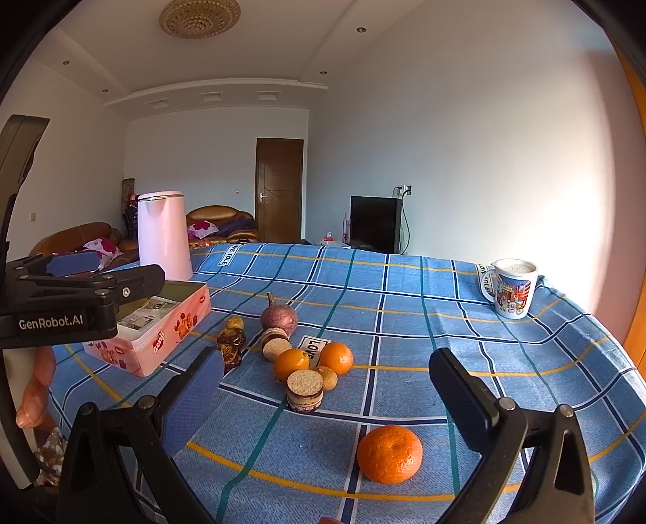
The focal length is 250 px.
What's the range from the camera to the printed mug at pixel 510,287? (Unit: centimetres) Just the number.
36
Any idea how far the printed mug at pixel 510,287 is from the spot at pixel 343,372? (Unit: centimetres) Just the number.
35
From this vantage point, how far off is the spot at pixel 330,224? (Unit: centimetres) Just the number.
344
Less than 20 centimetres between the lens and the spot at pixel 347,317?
No.
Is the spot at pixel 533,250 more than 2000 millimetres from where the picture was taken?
No.
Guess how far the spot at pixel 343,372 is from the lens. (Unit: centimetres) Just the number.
25
